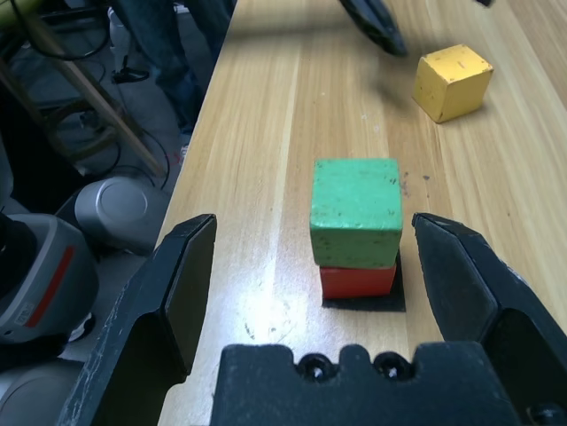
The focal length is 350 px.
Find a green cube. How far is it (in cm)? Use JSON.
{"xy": [357, 221], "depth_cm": 14.6}
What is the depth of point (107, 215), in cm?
41.7
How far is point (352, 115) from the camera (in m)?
0.295
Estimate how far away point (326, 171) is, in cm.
16.4
